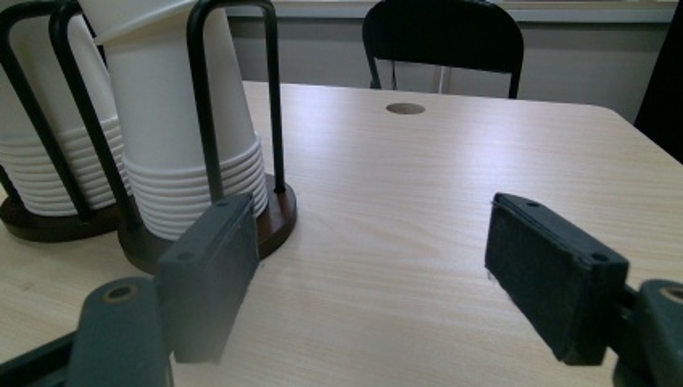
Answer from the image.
- ok so the surface at [322, 226] and the surface at [455, 316], which one is further away from the camera in this shot
- the surface at [322, 226]
- Please report the distance between the lens and the surface at [395, 337].
- 0.154 metres
- Tell me whether the surface at [622, 31] is closer to the camera than the surface at [268, 320].
- no
- I want to know how far the surface at [285, 189] is from the camera.
- 0.243 metres
- What's the spatial distance between the surface at [322, 226] and the surface at [463, 105]?
- 0.314 metres
- What's the range from the camera to the surface at [463, 105]?
- 0.453 metres
- Report the point-to-point distance between the surface at [622, 31] and the surface at [285, 189].
- 1.513 metres
